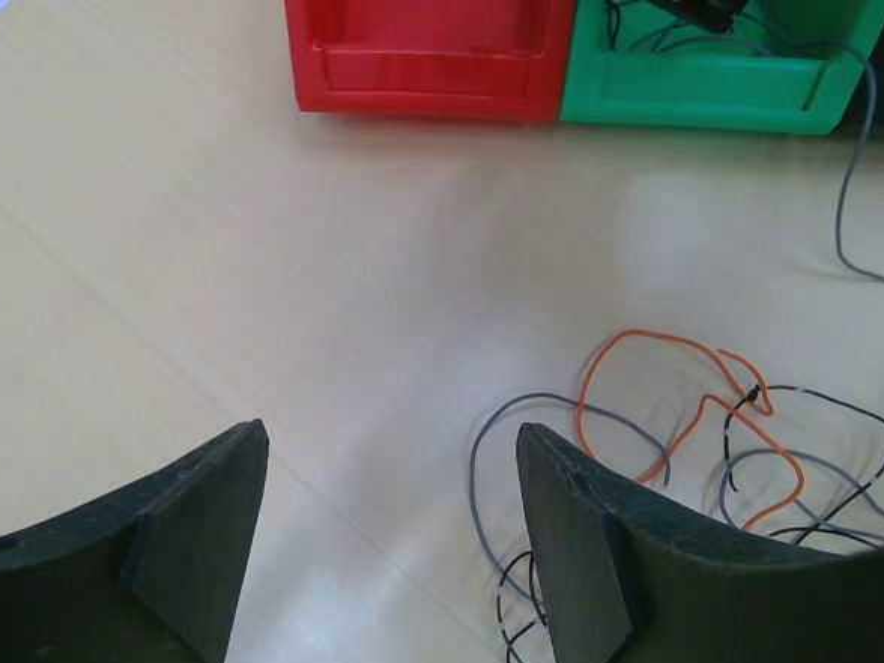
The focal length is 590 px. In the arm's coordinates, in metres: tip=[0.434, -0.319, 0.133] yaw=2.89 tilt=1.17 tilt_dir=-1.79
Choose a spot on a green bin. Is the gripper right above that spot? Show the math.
Green bin: at (714, 83)
Going straight down, the gripper lands at: (416, 477)
Error right in the image ≈ 0.132 m
Error up in the image ≈ 0.161 m
Image right, in the arm's axes = (cos(yaw), sin(yaw)) = (cos(2.89), sin(2.89)) = (-0.969, 0.249)
Image up, in the arm's axes = (-sin(yaw), cos(yaw)) = (-0.249, -0.969)
Move = error right × image right + error up × image up = 0.132 × (-0.969, 0.249) + 0.161 × (-0.249, -0.969) = (-0.168, -0.123) m
New position = tip + move = (0.434, -0.319) + (-0.168, -0.123) = (0.266, -0.442) m
Distance to move = √((-0.168)² + (-0.123)²) = 0.208 m
Lined up (within 0.02 m)? 0.208 ≥ 0.02, so no
